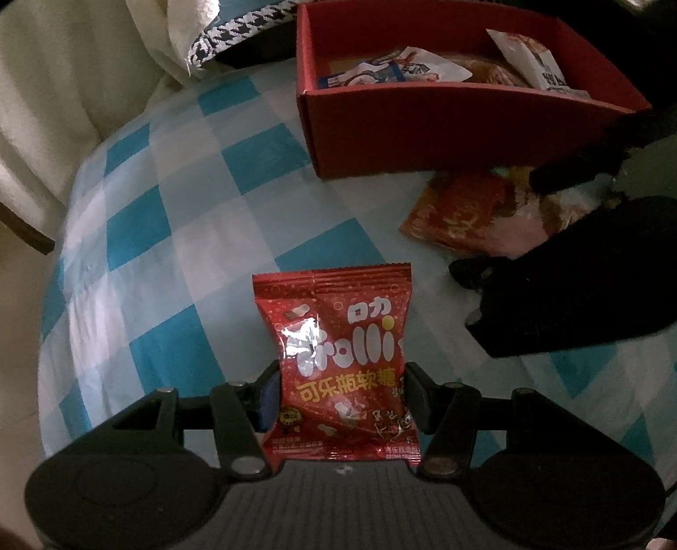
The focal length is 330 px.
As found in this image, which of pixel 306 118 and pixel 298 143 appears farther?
pixel 298 143

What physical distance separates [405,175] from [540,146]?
10.0 cm

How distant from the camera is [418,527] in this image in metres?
0.041

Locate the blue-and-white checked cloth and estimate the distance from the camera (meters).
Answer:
[174,215], 0.211 meters

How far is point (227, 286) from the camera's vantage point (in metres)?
0.188

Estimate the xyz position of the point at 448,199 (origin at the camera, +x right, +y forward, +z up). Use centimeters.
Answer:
(6.7, 19.2, 4.7)

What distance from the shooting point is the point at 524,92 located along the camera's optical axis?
0.142 m

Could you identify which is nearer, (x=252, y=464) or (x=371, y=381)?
(x=252, y=464)

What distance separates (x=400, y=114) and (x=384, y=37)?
180 millimetres

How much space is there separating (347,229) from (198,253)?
3.78 inches

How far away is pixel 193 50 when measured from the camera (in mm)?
211

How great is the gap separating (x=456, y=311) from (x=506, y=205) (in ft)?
0.241

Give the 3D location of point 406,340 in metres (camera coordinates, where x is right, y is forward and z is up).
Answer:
(0.036, 0.170, -0.035)

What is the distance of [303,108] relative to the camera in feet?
0.513

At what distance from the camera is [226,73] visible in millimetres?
285

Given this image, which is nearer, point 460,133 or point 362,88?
point 362,88

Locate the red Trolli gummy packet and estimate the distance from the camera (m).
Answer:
[341,360], 0.142 m

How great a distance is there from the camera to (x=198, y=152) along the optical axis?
9.21 inches

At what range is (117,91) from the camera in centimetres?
24.3
